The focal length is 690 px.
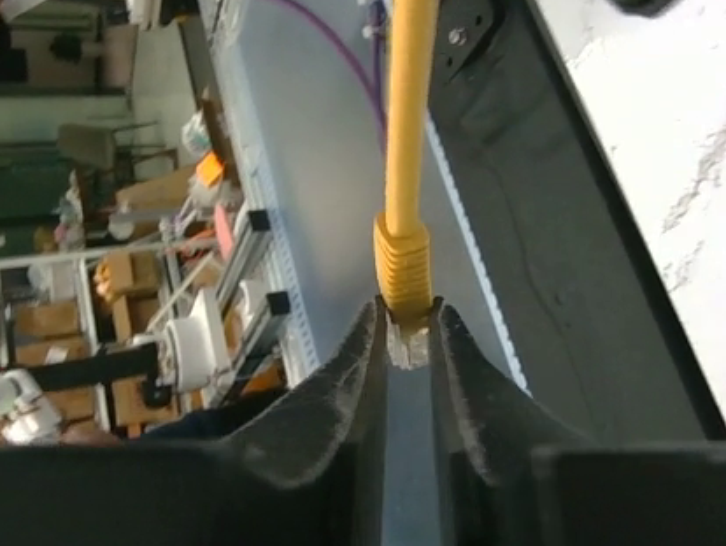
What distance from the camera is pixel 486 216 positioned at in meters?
0.432

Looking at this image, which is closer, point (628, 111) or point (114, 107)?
point (628, 111)

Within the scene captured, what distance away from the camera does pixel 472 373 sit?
103 mm

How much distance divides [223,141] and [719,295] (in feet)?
10.263

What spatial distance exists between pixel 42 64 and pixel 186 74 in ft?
3.531

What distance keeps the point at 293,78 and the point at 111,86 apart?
5.114m

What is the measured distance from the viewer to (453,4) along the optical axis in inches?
16.54

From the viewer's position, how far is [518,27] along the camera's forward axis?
37.9 centimetres

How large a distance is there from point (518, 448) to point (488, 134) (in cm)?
36.3

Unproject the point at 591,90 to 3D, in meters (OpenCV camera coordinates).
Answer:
(0.118, -0.094, 0.340)

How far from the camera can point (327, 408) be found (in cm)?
9.2

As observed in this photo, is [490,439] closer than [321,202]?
Yes

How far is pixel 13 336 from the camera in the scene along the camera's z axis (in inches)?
131.99

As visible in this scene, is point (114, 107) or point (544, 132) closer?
point (544, 132)

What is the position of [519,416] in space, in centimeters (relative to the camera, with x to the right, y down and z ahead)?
(2.0, 1.8, 8.6)

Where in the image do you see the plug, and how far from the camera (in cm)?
[405,273], 13.2 cm

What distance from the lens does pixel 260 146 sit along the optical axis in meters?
0.854

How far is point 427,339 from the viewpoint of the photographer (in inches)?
5.72
